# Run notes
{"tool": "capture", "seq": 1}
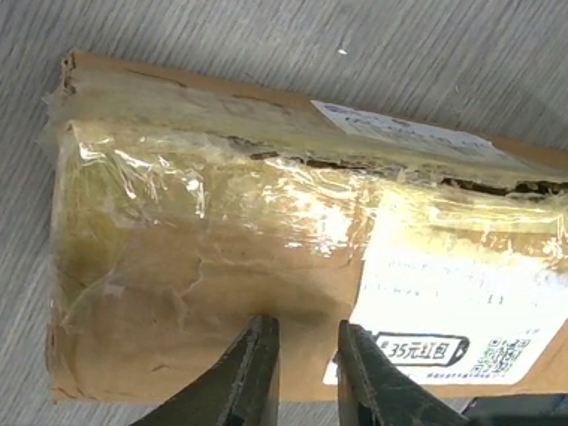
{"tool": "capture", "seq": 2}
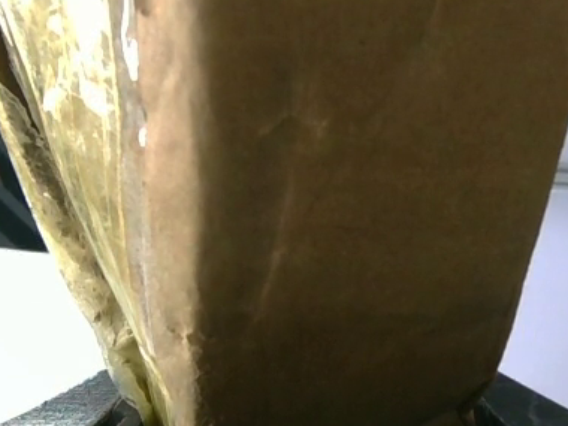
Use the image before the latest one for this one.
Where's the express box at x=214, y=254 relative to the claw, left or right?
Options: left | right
left
